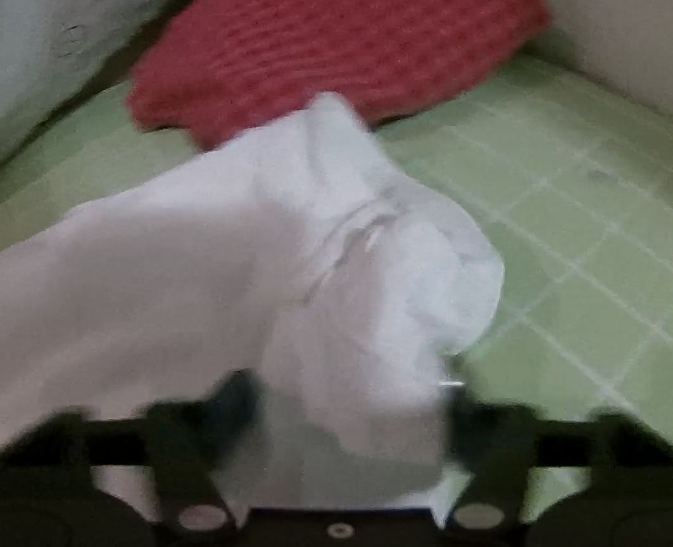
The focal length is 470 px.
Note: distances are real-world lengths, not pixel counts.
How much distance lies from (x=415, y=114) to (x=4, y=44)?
317 millimetres

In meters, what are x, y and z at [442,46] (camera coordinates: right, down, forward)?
(0.063, -0.137, 0.258)

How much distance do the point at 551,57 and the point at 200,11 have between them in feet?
0.891

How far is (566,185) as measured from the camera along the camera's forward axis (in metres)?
0.229

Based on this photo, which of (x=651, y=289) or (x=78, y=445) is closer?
(x=78, y=445)

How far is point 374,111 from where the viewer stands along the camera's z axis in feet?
0.823

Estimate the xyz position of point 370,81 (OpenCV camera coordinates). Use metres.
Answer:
(0.019, -0.108, 0.251)

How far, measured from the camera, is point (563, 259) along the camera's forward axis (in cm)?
19.8

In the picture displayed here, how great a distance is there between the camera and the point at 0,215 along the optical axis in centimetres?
32.0

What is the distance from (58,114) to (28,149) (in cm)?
4.9

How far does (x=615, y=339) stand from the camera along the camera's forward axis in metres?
0.168

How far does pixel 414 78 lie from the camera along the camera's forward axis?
0.254 m

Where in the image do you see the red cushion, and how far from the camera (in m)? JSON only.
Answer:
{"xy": [341, 17], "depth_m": 0.268}

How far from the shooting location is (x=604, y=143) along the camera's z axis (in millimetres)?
248

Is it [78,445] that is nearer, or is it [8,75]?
[78,445]

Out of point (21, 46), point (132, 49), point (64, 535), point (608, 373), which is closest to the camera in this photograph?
point (64, 535)

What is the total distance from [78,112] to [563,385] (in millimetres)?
470

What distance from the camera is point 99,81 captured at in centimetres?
38.4
